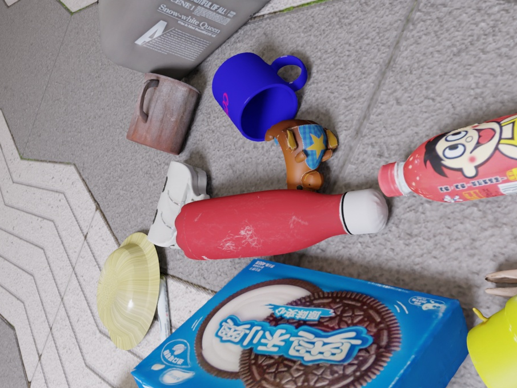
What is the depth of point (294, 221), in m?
0.538
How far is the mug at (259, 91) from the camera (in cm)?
65.4
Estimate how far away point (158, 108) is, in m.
0.744
